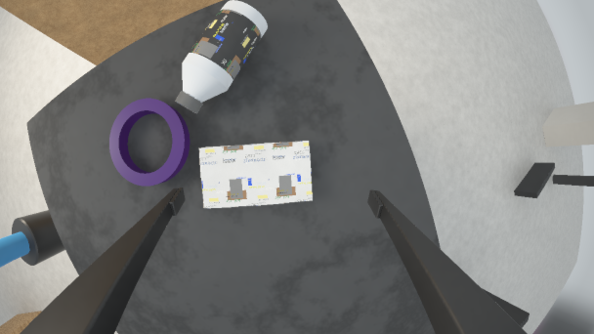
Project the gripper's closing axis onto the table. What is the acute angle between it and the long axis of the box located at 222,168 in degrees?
About 5 deg.

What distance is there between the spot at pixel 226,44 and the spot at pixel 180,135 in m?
About 0.114m.

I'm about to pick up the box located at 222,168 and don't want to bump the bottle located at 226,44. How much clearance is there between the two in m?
About 0.039m.

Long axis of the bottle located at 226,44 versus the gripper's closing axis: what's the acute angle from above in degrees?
About 62 deg.

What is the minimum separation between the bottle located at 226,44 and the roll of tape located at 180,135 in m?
About 0.010m.

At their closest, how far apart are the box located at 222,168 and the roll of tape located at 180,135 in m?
About 0.017m.

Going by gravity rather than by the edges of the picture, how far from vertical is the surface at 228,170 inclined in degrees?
About 90 deg.

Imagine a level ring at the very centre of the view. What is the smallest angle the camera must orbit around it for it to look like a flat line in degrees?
About 80 deg.

